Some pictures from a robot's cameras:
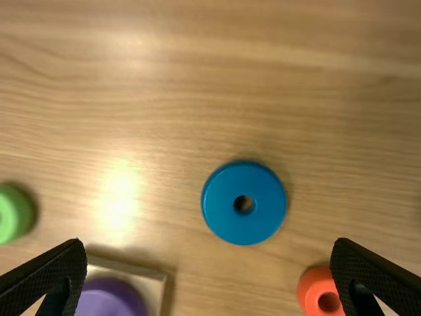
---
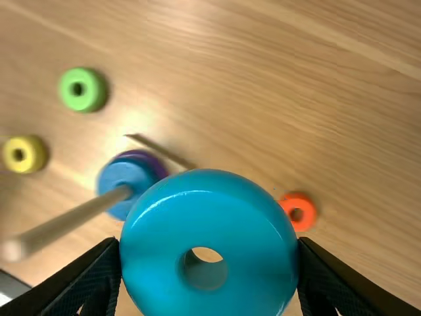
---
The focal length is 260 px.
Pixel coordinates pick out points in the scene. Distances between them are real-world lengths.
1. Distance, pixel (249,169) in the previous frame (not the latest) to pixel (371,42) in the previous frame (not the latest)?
Approx. 5.4 inches
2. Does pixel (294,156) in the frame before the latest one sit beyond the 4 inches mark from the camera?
Yes
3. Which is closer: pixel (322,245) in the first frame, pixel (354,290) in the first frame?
Pixel (354,290) in the first frame
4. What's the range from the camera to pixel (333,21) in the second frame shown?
Approx. 10.4 inches
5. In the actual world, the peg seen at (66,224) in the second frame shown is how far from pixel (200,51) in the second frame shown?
Approx. 8.7 inches
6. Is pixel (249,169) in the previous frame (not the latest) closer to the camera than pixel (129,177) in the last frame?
Yes
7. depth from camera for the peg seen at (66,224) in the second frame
Approx. 6.8 inches
